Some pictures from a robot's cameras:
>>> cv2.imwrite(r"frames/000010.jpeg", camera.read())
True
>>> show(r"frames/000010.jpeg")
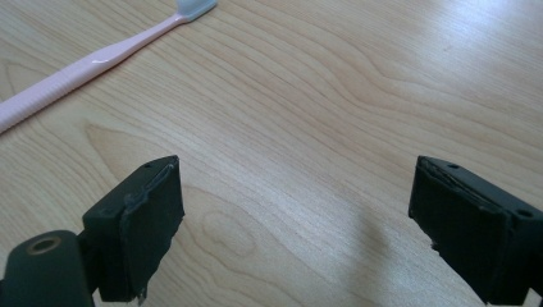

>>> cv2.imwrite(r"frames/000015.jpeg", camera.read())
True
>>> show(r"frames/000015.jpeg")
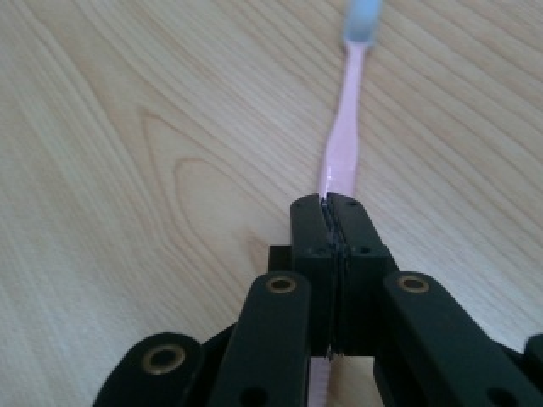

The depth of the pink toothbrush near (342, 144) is 5.3in.
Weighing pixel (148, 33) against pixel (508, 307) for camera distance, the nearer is pixel (508, 307).
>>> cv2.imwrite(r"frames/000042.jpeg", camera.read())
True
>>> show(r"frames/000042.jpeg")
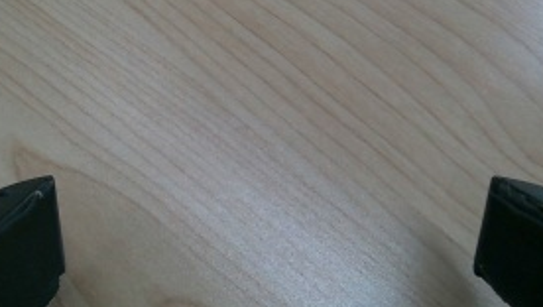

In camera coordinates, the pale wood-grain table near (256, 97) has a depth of 4.9in.
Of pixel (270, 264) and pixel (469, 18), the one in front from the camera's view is pixel (270, 264).
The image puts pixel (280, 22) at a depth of 5.5in.
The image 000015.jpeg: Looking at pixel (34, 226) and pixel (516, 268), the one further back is pixel (34, 226).
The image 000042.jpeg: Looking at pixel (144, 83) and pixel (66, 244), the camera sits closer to pixel (66, 244).
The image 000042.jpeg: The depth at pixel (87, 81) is 4.8in.
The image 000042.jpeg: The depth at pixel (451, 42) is 5.6in.
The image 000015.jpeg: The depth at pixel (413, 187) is 4.9in.
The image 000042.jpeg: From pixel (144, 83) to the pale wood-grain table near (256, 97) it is 1.3in.
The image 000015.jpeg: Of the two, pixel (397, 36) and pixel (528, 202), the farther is pixel (397, 36).
